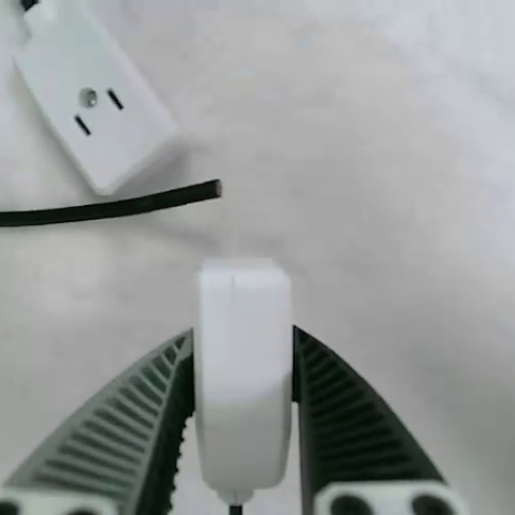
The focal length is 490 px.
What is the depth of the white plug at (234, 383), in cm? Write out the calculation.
Actual size ~ 2.2 cm
Opposite edges: (194, 383), (291, 383)
Apparent size = 291 - 194 = 97 px
Distance = focal length * actual size / apparent size = 490 * 2.2 / 97 = 11.1 cm
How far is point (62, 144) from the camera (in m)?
0.14
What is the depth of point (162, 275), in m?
0.15
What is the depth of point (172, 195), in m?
0.14
